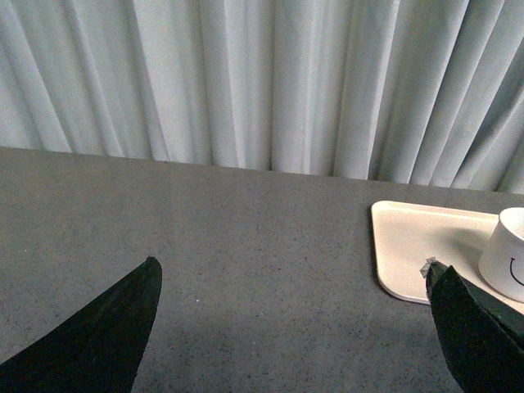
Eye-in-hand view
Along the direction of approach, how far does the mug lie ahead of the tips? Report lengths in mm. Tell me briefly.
221 mm forward.
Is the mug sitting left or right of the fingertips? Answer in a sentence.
I'm going with right.
